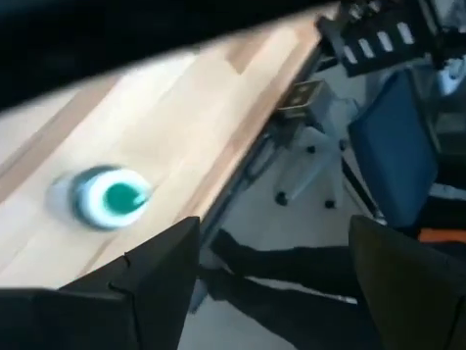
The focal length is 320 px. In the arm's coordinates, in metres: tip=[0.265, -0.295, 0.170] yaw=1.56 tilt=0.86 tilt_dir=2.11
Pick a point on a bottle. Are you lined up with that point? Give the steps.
Bottle: at (110, 196)
Spot straight below the gripper: (106, 212)
Error right in the image ≈ 0.003 m
Error up in the image ≈ 0.012 m
Image right, in the arm's axes = (cos(yaw), sin(yaw)) = (cos(1.56), sin(1.56)) = (0.011, 1.000)
Image up, in the arm's axes = (-sin(yaw), cos(yaw)) = (-1.000, 0.011)
Move = error right · image right + error up · image up = 0.003 · (0.011, 1.000) + 0.012 · (-1.000, 0.011) = (-0.012, 0.003) m
Target = tip + move = (0.265, -0.295) + (-0.012, 0.003) = (0.253, -0.292) m
Distance to move = √((-0.012)² + 0.003²) = 0.012 m
Lined up (within 0.02 m)? 0.012 < 0.02, so yes
